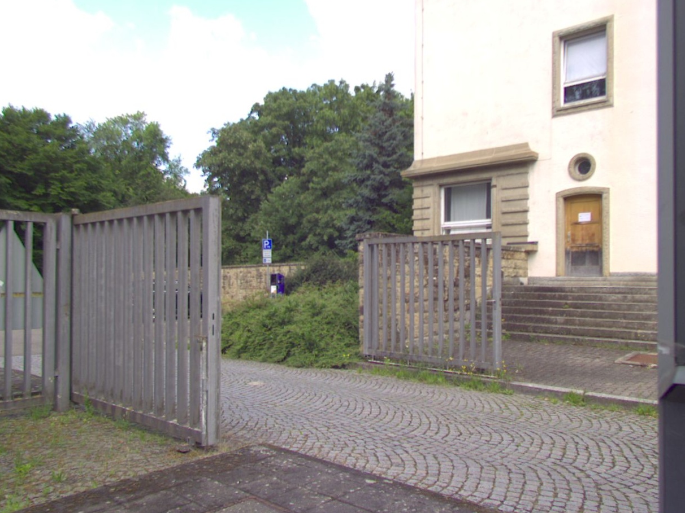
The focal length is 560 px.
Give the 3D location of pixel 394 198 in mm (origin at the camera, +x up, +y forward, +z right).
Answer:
(2451, 24708, 2249)

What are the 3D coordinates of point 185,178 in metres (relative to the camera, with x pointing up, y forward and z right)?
(9.76, 72.11, -20.15)

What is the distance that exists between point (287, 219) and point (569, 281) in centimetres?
2863

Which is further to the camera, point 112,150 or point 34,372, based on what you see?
point 112,150

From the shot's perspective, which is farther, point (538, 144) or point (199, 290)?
point (538, 144)

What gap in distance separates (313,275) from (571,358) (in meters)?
13.0

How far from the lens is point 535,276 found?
50.9ft

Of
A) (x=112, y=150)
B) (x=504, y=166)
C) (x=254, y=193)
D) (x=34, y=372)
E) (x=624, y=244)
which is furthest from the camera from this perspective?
(x=112, y=150)

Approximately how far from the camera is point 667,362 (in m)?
9.30

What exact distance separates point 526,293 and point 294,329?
5849 millimetres

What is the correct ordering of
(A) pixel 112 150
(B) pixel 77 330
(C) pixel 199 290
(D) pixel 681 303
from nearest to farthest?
(C) pixel 199 290, (B) pixel 77 330, (D) pixel 681 303, (A) pixel 112 150

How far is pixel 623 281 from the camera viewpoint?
13.6 m

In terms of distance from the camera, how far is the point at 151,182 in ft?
225

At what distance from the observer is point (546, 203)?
50.3 feet

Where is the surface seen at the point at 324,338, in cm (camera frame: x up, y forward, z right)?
(-158, 1117, -36)

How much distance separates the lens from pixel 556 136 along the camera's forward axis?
15.2 meters

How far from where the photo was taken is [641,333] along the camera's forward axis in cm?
1075

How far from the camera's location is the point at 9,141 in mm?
49080

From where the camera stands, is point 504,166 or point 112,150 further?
point 112,150

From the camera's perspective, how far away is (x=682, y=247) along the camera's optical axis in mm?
13195

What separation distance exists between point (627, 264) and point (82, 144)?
5421 centimetres

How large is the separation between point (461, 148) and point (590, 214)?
168 inches

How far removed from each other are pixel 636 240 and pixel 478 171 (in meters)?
4.72
